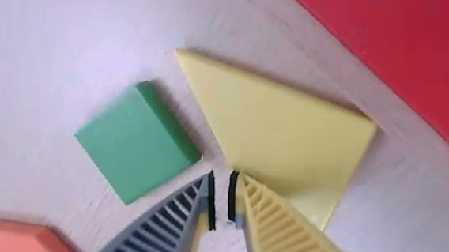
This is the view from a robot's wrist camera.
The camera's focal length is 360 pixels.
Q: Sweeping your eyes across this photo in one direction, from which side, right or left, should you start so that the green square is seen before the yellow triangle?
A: Left
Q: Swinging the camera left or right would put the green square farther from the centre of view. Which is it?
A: Right
